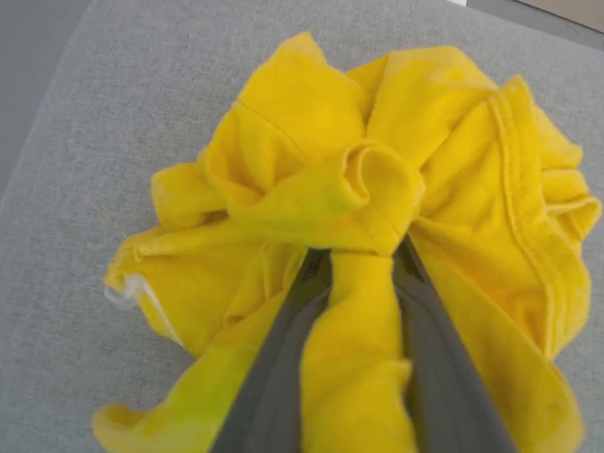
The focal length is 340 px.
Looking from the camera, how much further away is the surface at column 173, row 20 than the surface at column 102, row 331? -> 2.9 cm
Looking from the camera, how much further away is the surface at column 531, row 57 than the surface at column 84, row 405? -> 2.4 cm
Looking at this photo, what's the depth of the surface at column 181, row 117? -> 17.3 cm
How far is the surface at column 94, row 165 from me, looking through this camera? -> 17.4 cm
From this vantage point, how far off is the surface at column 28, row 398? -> 15.8 cm
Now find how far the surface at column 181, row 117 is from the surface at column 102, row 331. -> 10.5 cm
